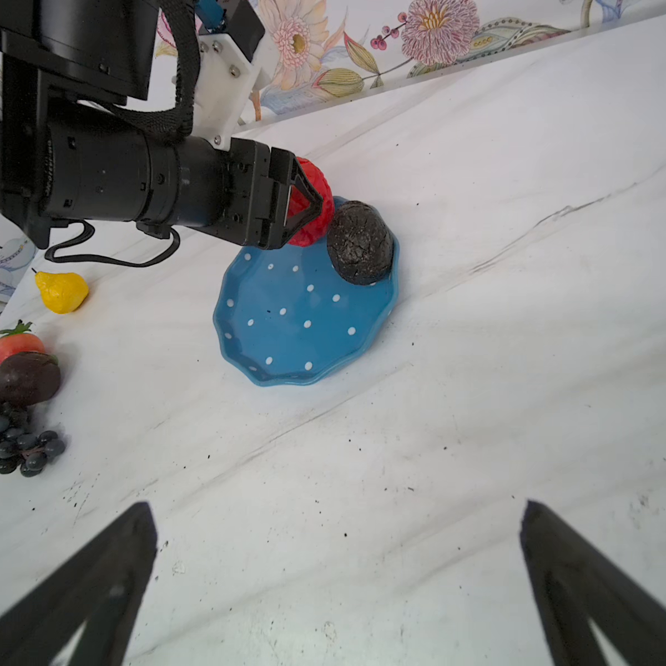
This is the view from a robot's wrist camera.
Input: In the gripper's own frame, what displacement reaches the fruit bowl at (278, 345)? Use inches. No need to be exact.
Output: 2 in to the left; 4 in down; 10 in forward
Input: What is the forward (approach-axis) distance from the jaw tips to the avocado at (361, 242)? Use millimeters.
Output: 236 mm
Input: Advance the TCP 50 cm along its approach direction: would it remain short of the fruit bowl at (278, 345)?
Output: No
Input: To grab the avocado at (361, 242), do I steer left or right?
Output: Right
